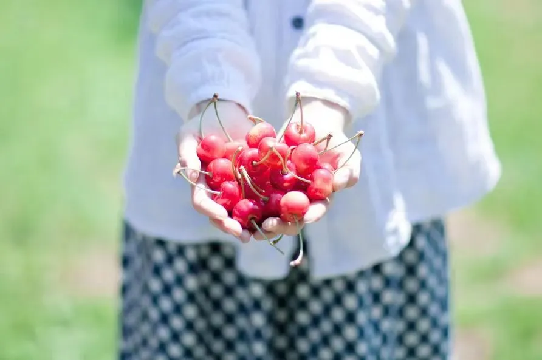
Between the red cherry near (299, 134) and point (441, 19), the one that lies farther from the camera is point (441, 19).
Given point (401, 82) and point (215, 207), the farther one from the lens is point (401, 82).
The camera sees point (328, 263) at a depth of one hundred seven centimetres.
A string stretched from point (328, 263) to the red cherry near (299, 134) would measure nineteen centimetres.
